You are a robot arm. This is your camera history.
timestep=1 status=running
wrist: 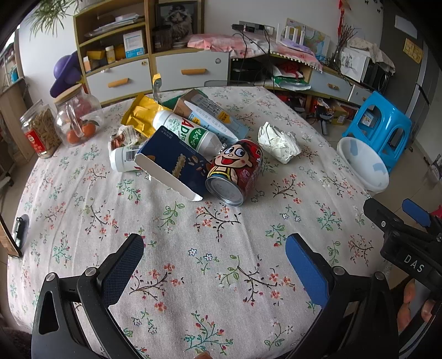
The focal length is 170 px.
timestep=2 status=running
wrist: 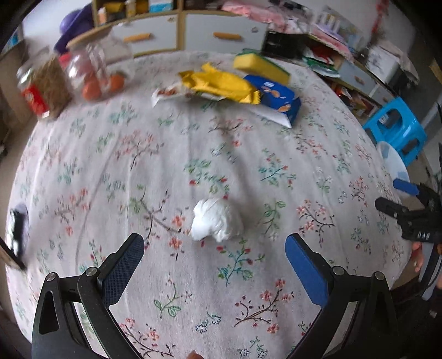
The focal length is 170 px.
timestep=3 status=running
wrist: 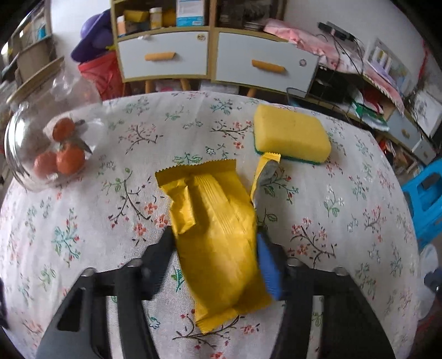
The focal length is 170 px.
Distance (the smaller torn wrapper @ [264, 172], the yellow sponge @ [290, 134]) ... 5.4 cm
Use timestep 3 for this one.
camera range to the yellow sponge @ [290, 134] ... 15.6 cm
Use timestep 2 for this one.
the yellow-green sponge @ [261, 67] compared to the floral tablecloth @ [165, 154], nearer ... the floral tablecloth
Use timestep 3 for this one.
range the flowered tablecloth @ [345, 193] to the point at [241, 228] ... 14.6 cm
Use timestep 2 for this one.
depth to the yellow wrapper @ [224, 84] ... 20.7 cm
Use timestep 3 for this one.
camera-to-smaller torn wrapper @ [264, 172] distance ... 14.3 cm
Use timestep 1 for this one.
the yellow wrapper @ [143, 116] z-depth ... 26.7 cm
